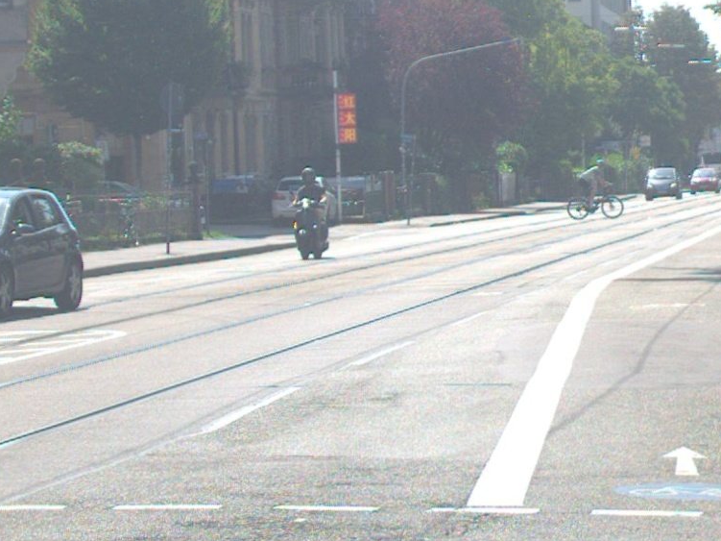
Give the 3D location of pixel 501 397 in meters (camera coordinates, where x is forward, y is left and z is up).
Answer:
(21.06, -0.91, -0.80)

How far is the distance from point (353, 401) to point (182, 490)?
541cm

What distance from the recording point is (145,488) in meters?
15.8

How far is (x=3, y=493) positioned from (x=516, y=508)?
8.80 feet

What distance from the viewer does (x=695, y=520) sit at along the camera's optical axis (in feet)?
47.2

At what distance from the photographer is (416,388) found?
72.4ft

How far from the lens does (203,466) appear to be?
17058mm

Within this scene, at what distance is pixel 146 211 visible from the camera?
7146cm

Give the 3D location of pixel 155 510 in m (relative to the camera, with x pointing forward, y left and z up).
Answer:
(14.68, 0.91, -1.05)

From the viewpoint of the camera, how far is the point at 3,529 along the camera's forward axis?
1437 cm

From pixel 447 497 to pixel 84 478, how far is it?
225 cm

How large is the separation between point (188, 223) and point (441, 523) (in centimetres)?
6132

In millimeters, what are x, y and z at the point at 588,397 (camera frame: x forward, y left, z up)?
(20962, -1452, -800)

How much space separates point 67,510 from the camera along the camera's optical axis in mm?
14927

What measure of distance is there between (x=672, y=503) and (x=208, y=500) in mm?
2128

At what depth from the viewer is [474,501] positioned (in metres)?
15.2

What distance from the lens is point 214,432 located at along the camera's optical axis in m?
19.4
